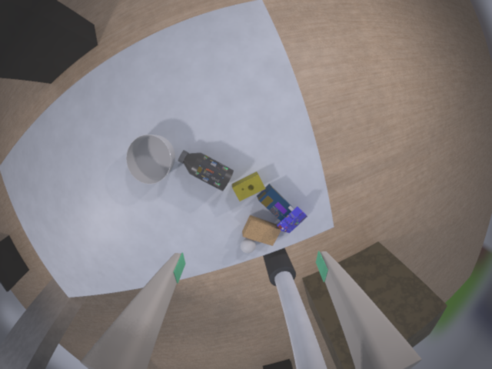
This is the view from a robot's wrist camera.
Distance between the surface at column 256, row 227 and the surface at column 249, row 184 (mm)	121 mm
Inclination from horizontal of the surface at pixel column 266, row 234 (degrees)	0°
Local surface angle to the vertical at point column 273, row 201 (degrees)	90°
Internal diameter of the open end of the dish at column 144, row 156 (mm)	116 mm
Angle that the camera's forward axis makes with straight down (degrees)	17°
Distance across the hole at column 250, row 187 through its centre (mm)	15 mm
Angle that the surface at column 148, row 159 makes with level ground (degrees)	0°
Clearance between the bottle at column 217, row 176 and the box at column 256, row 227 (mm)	107 mm
